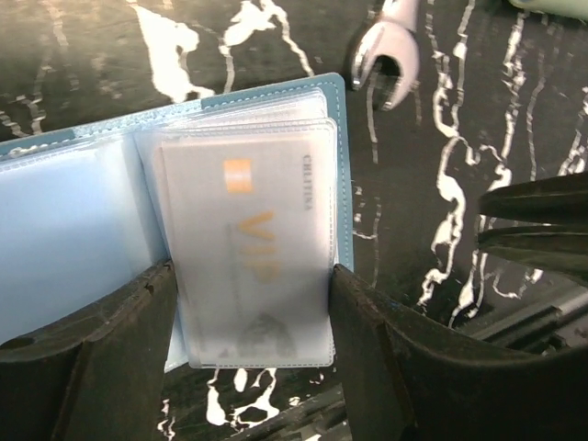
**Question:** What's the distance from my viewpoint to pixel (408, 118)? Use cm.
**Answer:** 19.3

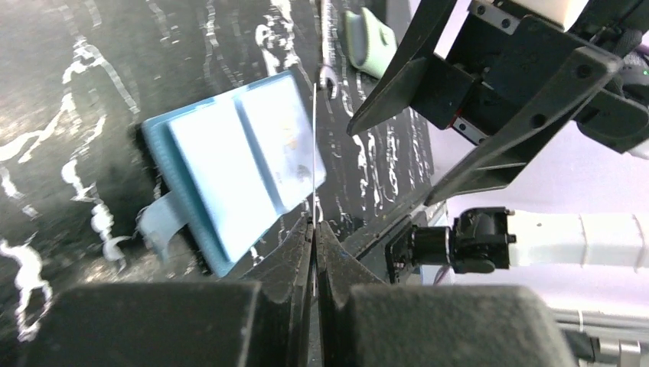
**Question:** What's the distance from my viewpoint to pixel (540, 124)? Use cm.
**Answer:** 19.1

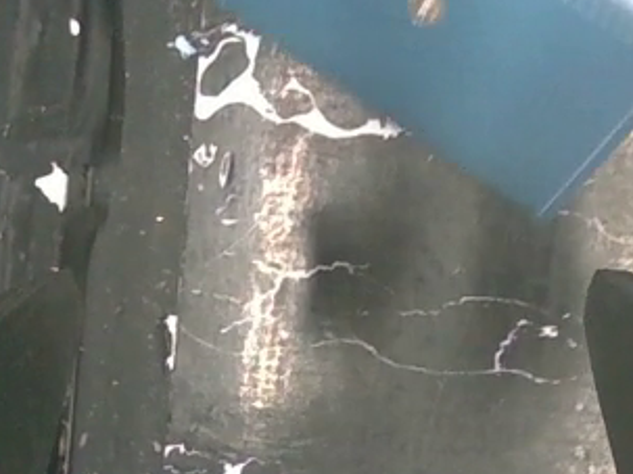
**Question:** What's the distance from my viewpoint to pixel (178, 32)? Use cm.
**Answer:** 25.7

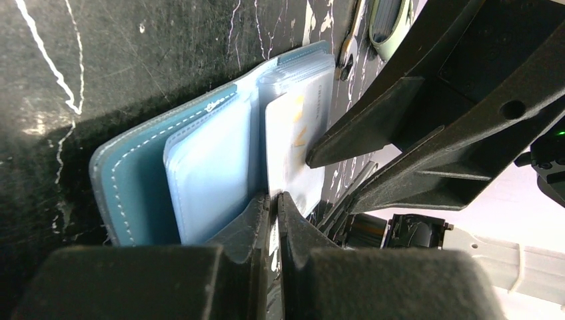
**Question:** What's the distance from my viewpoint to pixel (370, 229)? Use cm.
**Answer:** 45.0

